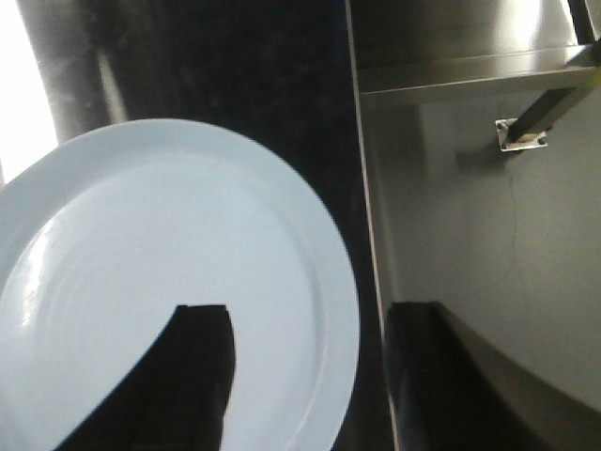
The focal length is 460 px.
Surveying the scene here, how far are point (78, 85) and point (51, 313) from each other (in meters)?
0.121

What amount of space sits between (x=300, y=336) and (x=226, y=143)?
0.318 feet

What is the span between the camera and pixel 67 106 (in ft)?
0.825

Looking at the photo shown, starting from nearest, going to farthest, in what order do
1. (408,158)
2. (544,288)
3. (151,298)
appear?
(151,298), (544,288), (408,158)

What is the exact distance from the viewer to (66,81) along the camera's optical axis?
10.09 inches

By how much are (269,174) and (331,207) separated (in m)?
0.035

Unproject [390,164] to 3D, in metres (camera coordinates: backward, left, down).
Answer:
(-1.062, -0.206, -0.101)

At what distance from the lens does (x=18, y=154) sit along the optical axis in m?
0.246

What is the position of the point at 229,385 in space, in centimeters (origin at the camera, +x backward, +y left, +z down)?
(-11.0, 1.7, 4.2)

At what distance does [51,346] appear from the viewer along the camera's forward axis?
21.6 cm

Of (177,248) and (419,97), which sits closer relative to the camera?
(177,248)

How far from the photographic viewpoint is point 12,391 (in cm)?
21.1

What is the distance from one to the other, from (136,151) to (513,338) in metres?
0.912

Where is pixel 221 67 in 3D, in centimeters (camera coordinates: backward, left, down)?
(-25.3, 4.3, -7.7)

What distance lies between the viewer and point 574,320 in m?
0.936

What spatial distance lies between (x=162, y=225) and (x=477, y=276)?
0.880 metres

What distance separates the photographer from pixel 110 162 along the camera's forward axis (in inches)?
9.09

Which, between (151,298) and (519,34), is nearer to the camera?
(151,298)

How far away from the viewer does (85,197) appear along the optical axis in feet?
0.760

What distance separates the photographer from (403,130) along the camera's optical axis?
107.9 cm

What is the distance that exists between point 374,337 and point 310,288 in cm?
3.6

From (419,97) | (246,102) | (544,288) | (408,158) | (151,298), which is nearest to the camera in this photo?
(151,298)

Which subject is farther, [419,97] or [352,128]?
[419,97]
